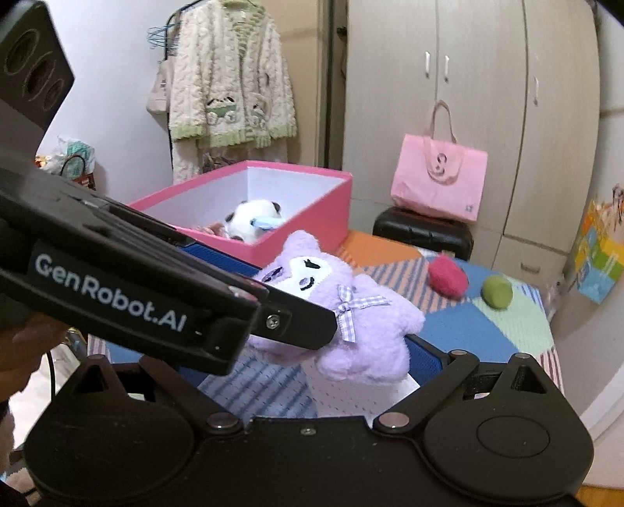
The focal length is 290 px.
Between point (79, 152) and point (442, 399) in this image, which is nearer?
point (442, 399)

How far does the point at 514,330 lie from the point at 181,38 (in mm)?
1237

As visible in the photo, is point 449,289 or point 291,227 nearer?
point 291,227

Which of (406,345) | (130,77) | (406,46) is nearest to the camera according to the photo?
(406,345)

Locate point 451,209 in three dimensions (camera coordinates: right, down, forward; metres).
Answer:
(0.485, -0.208, 0.880)

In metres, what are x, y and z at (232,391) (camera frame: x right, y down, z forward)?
(-0.065, 0.103, 0.229)

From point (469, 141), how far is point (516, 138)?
195 millimetres

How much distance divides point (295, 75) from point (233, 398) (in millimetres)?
1352

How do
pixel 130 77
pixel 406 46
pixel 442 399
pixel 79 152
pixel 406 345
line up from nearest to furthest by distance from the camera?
1. pixel 442 399
2. pixel 406 345
3. pixel 406 46
4. pixel 79 152
5. pixel 130 77

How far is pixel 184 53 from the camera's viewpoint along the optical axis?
0.741 metres

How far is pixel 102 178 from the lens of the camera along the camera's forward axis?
45.25 inches

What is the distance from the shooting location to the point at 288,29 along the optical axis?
1.009 meters

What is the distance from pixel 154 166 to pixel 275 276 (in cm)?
160.0

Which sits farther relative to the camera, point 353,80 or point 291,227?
point 353,80

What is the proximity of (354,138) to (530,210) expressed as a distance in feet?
2.518

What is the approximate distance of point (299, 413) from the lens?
0.215 metres

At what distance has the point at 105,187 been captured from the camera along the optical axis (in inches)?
46.59

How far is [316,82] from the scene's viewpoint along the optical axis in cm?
110.4

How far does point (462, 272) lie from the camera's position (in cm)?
33.4

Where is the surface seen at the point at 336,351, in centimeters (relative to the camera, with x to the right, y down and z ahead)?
(1.3, 3.6, 12.6)

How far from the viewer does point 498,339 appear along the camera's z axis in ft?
0.939

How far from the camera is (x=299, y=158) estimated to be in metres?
1.336

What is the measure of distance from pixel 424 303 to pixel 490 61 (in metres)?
1.000
